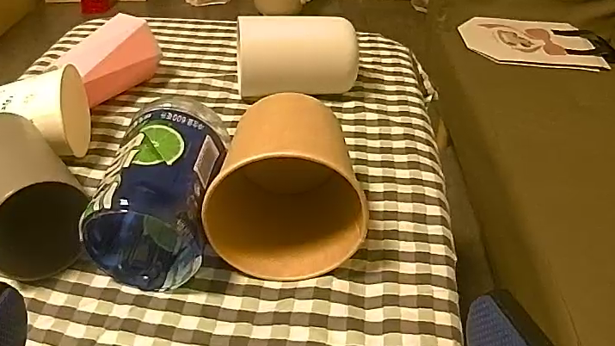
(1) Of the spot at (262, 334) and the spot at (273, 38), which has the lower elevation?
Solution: spot at (262, 334)
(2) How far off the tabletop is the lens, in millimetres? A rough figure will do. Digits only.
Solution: 236
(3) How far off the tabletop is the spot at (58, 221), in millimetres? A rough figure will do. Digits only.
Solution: 15
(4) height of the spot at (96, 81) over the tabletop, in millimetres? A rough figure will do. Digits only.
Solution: 32
